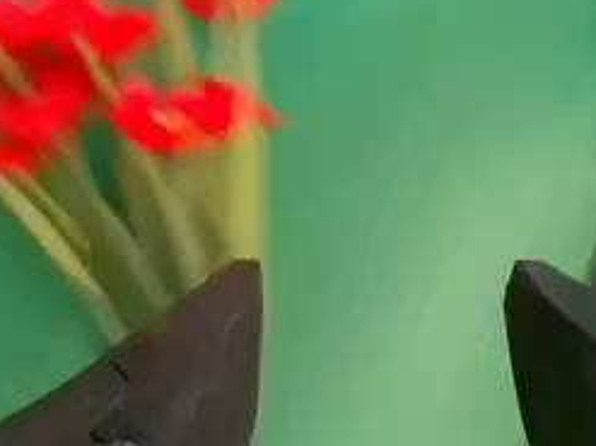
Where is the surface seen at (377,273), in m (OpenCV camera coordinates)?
(0.027, 0.017, 0.272)

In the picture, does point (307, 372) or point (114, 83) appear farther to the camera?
point (307, 372)

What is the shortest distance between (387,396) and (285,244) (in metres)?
0.07

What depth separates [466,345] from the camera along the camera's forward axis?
0.967 ft

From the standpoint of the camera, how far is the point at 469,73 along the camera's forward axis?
11.38 inches

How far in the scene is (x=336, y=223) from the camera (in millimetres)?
262

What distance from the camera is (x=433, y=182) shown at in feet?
0.93

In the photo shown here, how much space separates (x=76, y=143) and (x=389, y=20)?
0.391 ft

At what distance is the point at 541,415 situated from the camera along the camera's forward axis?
0.259 ft

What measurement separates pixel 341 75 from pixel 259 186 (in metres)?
0.05

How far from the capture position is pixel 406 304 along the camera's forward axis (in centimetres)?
27.9

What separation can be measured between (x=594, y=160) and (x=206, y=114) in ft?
0.60

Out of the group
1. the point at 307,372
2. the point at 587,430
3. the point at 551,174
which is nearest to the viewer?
the point at 587,430

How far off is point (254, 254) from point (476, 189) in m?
0.10

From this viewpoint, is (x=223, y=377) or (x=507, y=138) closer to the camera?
(x=223, y=377)

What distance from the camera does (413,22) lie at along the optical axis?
0.900 feet

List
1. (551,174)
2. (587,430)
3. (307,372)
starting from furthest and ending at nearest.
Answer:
(551,174)
(307,372)
(587,430)

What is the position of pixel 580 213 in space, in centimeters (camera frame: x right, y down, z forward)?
(11.6, -0.4, 32.4)

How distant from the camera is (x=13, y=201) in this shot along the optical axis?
205 millimetres

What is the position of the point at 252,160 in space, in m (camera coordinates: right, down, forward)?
(-0.014, -0.020, 0.243)

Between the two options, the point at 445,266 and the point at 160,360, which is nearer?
the point at 160,360

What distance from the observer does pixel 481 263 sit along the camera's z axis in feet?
0.97

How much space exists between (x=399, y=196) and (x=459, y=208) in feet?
0.09
